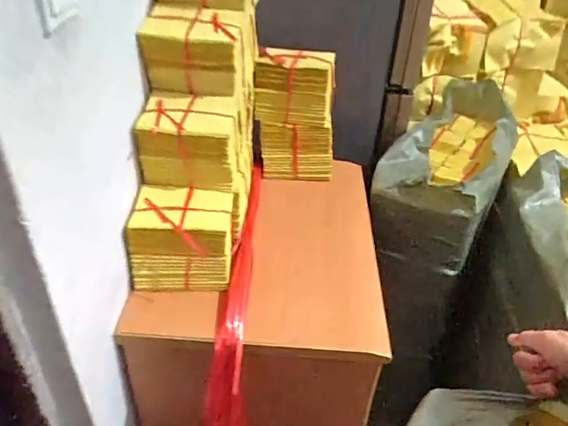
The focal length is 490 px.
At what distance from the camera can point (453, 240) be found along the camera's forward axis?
43.21 inches

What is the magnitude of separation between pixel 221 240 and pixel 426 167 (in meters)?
0.609

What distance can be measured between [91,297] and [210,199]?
344 millimetres

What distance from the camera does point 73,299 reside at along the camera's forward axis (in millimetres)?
981

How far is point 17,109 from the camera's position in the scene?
2.359ft

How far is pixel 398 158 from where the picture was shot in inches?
45.91

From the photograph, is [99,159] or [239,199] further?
[239,199]

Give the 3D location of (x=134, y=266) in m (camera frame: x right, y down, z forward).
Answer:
(-0.250, 0.090, 0.823)

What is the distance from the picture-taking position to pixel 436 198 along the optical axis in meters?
1.031

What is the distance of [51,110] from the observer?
71.3cm

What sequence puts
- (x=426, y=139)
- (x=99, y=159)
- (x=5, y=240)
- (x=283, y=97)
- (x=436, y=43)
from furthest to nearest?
(x=436, y=43)
(x=426, y=139)
(x=283, y=97)
(x=99, y=159)
(x=5, y=240)

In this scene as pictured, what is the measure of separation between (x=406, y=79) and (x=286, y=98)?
16.81 inches

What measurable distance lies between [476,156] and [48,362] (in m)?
1.023

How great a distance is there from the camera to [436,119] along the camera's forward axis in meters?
1.258

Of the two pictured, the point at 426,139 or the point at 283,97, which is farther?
the point at 426,139

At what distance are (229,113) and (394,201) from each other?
457 mm

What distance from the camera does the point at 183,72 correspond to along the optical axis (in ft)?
2.855

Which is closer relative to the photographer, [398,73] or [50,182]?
[50,182]

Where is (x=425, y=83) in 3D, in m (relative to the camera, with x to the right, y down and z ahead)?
(0.398, -0.365, 1.380)

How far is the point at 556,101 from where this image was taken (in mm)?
1539

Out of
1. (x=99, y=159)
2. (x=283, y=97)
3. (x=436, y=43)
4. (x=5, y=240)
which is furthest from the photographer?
(x=436, y=43)

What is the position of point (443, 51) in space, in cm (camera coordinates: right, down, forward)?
(44.3, -44.8, 135.9)

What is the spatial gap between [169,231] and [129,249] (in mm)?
79
